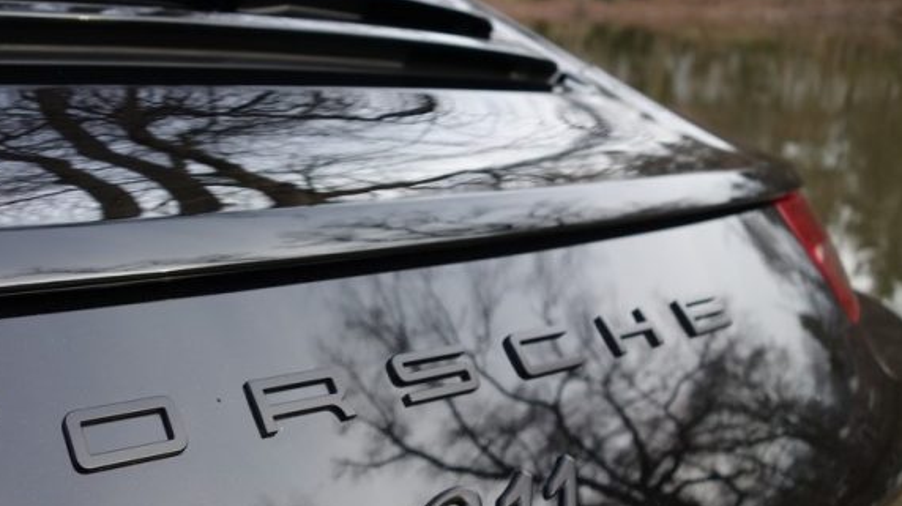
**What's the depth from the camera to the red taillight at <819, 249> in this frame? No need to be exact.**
1.36m

